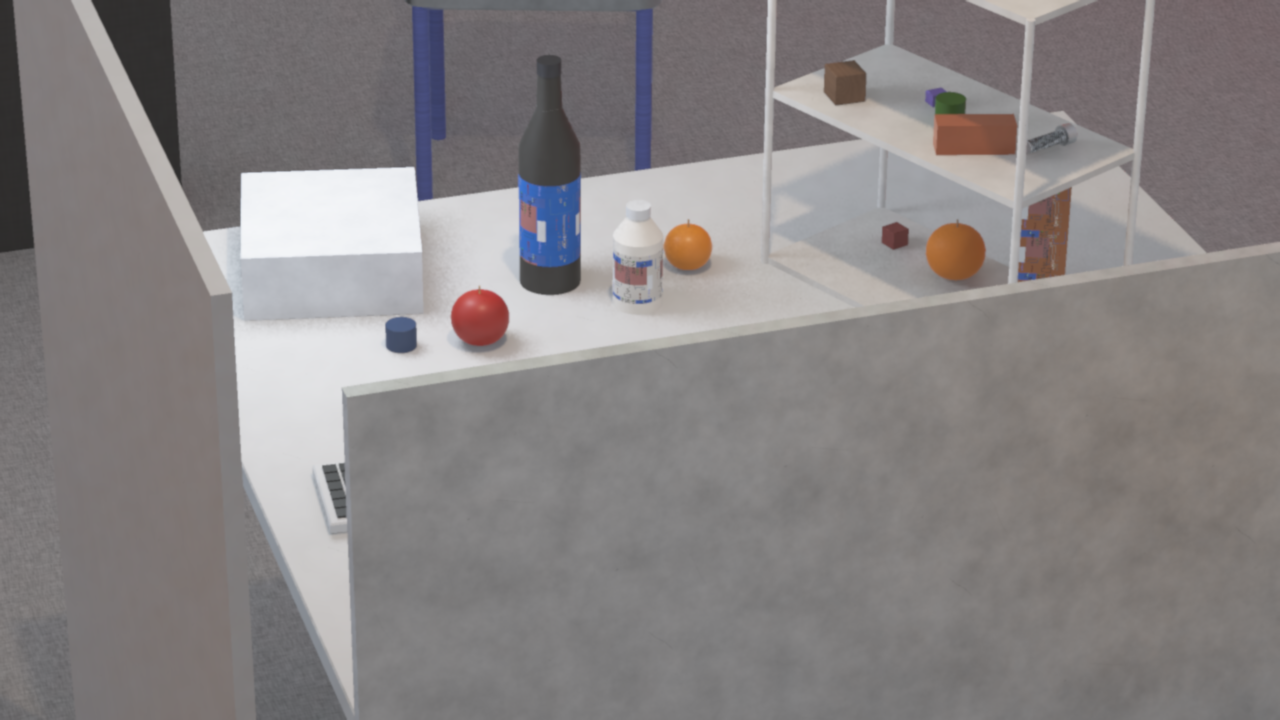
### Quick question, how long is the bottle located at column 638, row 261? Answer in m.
0.14 m

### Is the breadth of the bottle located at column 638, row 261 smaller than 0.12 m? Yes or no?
yes

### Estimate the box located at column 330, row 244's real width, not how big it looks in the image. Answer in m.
0.22 m

